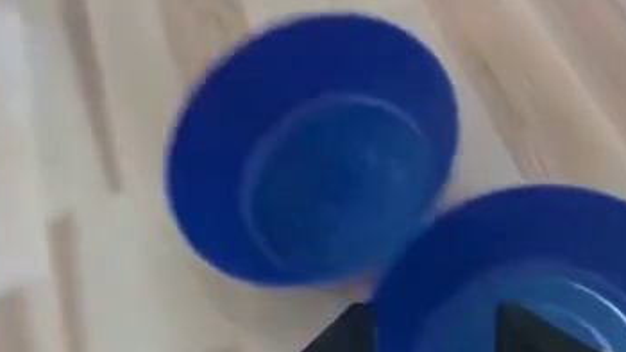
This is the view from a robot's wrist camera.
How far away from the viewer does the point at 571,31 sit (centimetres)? 26.0 cm
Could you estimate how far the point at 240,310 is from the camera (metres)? 0.255 m
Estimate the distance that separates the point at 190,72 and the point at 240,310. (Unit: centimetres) 13.8 cm
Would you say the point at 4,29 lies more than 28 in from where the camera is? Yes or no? No
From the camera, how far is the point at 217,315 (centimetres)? 25.7 cm
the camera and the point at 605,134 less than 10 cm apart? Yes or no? No
